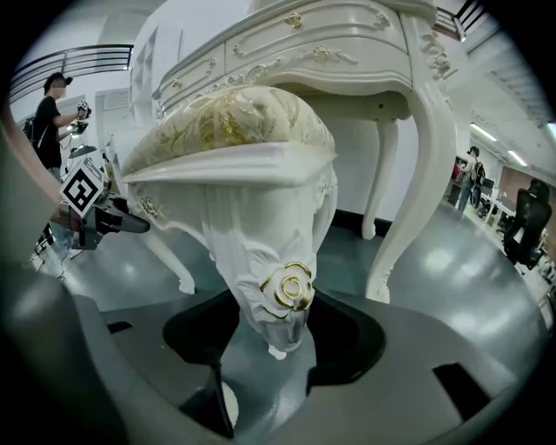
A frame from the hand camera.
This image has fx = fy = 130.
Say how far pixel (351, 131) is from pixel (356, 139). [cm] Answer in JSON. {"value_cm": 3.2}
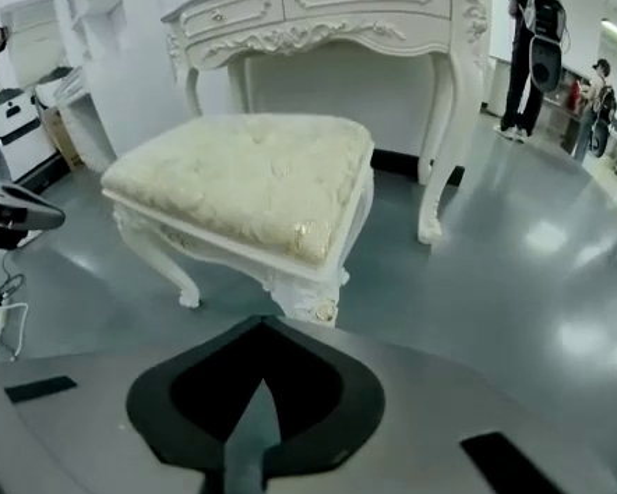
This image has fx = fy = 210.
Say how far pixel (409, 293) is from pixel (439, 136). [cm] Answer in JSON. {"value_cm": 60.4}
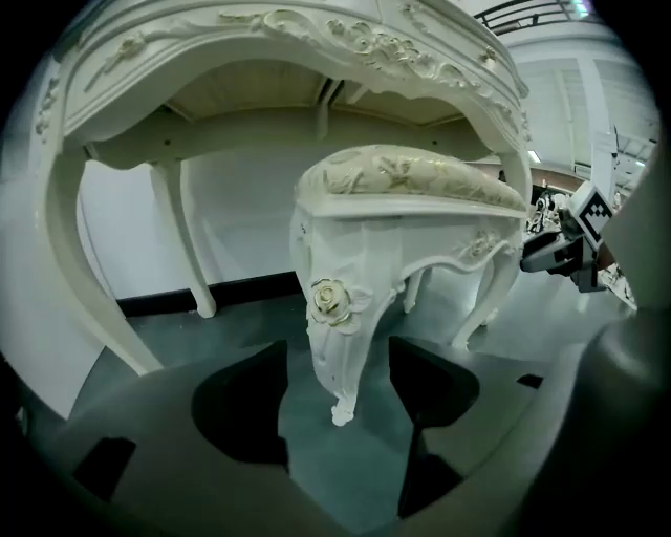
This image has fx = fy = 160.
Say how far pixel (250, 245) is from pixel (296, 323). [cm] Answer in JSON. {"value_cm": 32.5}
